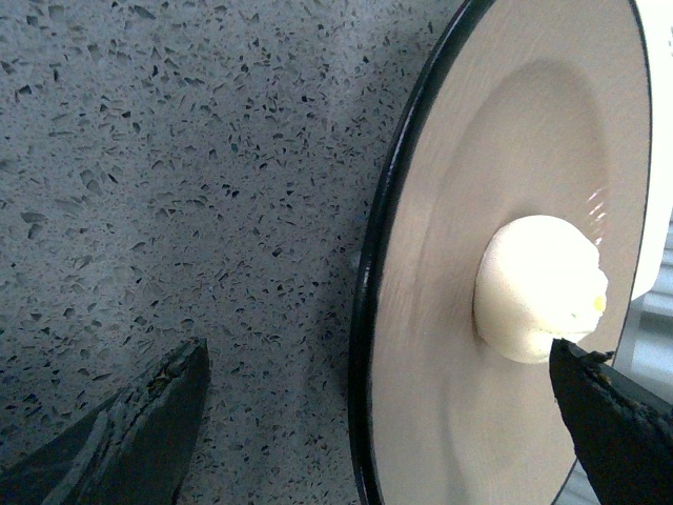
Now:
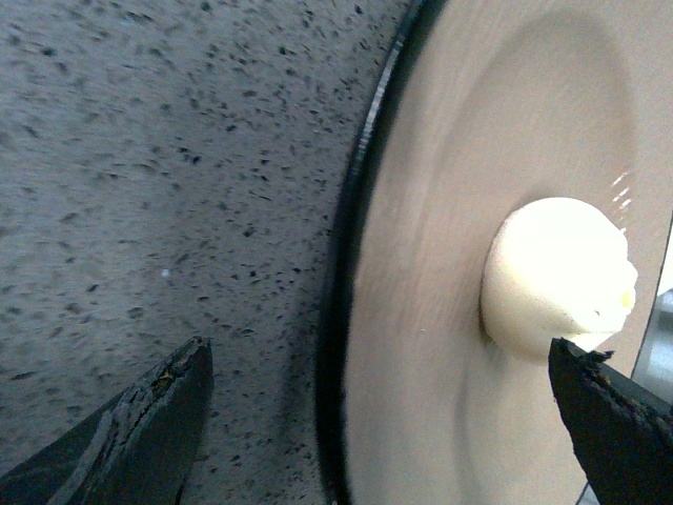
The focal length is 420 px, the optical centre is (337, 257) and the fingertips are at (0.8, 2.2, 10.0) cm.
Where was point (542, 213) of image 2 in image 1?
[527, 230]
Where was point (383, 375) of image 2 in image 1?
[396, 372]
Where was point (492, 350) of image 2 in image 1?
[484, 350]
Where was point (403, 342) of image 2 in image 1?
[410, 345]
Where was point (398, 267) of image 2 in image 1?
[408, 280]
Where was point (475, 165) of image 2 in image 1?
[470, 188]
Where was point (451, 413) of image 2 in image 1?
[448, 407]
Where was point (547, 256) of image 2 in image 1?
[531, 267]
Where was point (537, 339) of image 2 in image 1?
[524, 340]
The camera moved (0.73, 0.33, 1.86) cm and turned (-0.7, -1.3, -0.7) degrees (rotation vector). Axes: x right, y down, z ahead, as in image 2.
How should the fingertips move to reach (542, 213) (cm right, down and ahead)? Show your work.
Match in image 1: (527, 230)
Lens distortion: small
Without the rotation = (527, 230) rotated by (0.7, 1.3, 0.7) degrees = (539, 227)
Parallax in y = 227 - 213 = 14 px
Pixels from centre = 227 - 257 = -30 px
Depth = (focal length * move down - pixels from centre * move ahead) / parallax = (420 * 0.33 - (-30) * 1.86) / 14 = (138.6 - (-55.8)) / 14 = 194.4 / 14 = 13.9 cm
Right of the camera = (x - centre x) * depth / focal length = (542 - 337) * 13.9 / 420 = 6.8 cm
Down from the camera = (y - centre y) * depth / focal length = (213 - 257) * 13.9 / 420 = -1.5 cm
From the fingertips = (right, down, depth) - fingertips = (6.8, -1.5, 13.9) - (0.8, 2.2, 10.0) = (6.0, -3.7, 3.9) cm
If I closed now, would that point be between the fingertips? no
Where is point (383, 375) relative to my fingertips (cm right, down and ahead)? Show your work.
Match in image 1: (396, 372)
Lens distortion: small
Without the rotation = (396, 372) rotated by (0.7, 1.3, 0.7) degrees = (404, 368)
Parallax in x = 404 - 383 = 21 px
Pixels from centre = 404 - 337 = 67 px
Depth = (focal length * move right - pixels from centre * move ahead) / parallax = (420 * 0.73 - 67 * 1.86) / 21 = (306.6 - 124.62) / 21 = 181.98 / 21 = 8.7 cm
Right of the camera = (x - centre x) * depth / focal length = (383 - 337) * 8.7 / 420 = 1.0 cm
Down from the camera = (y - centre y) * depth / focal length = (375 - 257) * 8.7 / 420 = 2.4 cm
From the fingertips = (right, down, depth) - fingertips = (1.0, 2.4, 8.7) - (0.8, 2.2, 10.0) = (0.2, 0.2, -1.3) cm
If I closed now, would that point be between the fingertips? yes
